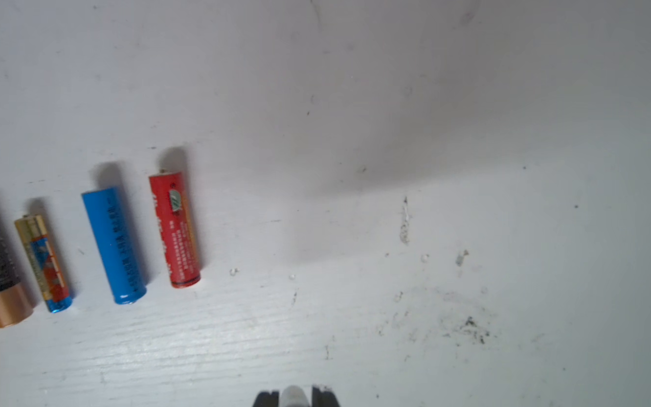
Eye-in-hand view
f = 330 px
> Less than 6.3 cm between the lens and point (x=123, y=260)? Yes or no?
no
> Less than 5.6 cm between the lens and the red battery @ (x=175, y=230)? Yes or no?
no
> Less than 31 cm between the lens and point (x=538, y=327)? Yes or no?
yes
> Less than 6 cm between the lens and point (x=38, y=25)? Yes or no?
no
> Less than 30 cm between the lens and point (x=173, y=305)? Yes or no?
yes
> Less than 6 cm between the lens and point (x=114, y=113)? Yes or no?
no
